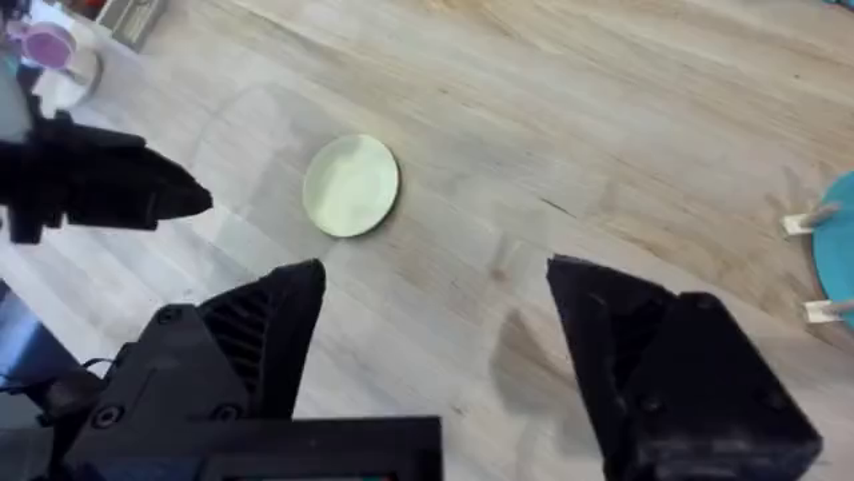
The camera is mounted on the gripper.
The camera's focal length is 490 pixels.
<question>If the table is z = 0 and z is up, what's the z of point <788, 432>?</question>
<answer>roughly 0.364 metres</answer>
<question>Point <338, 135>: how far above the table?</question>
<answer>roughly 0.000 metres</answer>
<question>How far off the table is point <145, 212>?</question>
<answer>roughly 0.214 metres</answer>
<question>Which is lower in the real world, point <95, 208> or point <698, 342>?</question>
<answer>point <95, 208></answer>
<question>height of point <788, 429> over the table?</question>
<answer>roughly 0.364 metres</answer>
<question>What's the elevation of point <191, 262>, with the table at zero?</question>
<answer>roughly 0.000 metres</answer>
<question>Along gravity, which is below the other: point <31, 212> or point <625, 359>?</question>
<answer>point <31, 212></answer>
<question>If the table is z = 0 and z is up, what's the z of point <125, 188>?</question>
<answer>roughly 0.232 metres</answer>
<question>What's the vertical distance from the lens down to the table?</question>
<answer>roughly 0.458 metres</answer>
